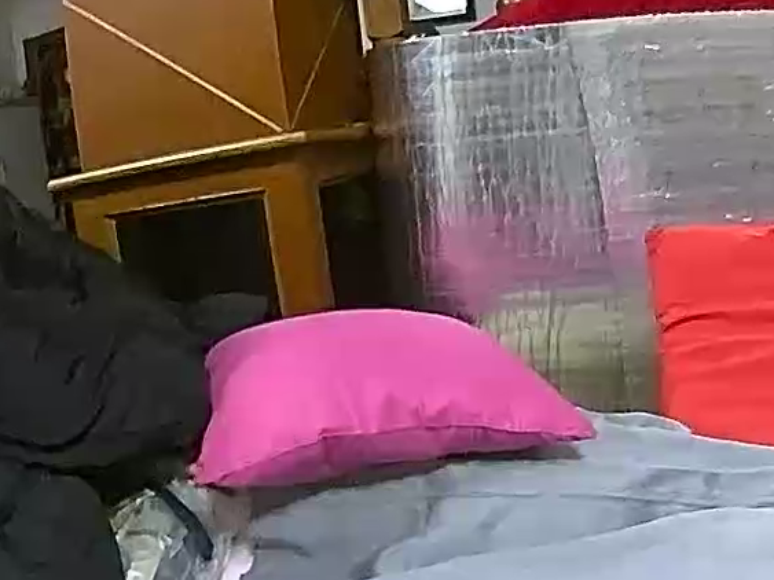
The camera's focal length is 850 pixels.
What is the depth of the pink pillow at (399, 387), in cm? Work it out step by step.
Physical span ~ 34.6 cm
Edges: (210, 417), (529, 368)
Span in pixels = sqrt((529 - 210)**2 + (417 - 368)**2) = 323 px
Distance = focal length * physical span / span in pixels = 850 * 34.6 / 323 = 91.1 cm
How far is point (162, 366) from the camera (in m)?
0.879
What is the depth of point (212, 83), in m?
1.150
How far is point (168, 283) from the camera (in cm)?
126.3
